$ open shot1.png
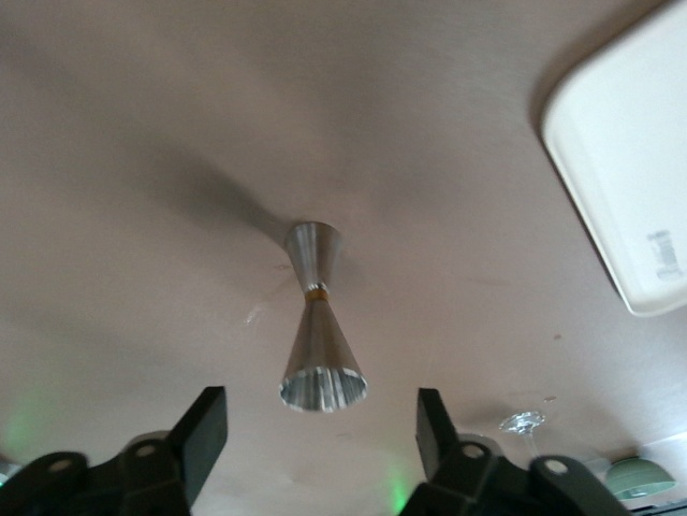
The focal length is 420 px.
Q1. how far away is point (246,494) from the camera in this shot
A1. Point (246,494) appears at a camera distance of 0.718 meters.

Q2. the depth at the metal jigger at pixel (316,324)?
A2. The estimated depth of the metal jigger at pixel (316,324) from the camera is 0.245 meters.

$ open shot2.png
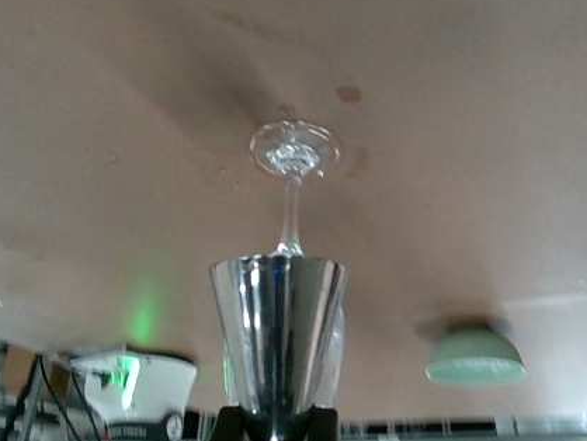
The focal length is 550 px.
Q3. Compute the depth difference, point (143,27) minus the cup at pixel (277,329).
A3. Compared with the cup at pixel (277,329), point (143,27) is farther from the lens by 0.184 meters.

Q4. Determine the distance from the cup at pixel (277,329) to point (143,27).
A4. The segment joining the cup at pixel (277,329) and point (143,27) has a length of 0.245 meters.

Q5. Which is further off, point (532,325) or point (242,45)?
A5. Out of point (532,325) and point (242,45), the one further from the camera is point (532,325).

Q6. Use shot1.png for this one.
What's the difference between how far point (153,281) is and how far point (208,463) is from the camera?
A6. The front-to-back separation from point (208,463) back to point (153,281) is 0.173 meters.

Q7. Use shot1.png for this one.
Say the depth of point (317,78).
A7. Point (317,78) sits 0.214 meters from the camera.

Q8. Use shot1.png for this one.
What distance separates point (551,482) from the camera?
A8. Along the camera's viewing axis, point (551,482) is 0.096 meters out.

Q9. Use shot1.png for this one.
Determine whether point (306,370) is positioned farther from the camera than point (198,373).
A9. no

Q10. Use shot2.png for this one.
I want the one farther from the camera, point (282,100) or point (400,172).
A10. Comparing point (400,172) and point (282,100), the more distant object is point (400,172).

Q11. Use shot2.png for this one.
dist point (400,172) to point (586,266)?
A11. The distance of point (400,172) from point (586,266) is about 0.275 meters.

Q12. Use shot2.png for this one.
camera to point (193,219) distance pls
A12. From the look of it, point (193,219) is 0.517 meters from the camera.

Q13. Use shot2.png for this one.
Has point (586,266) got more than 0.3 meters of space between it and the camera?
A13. yes

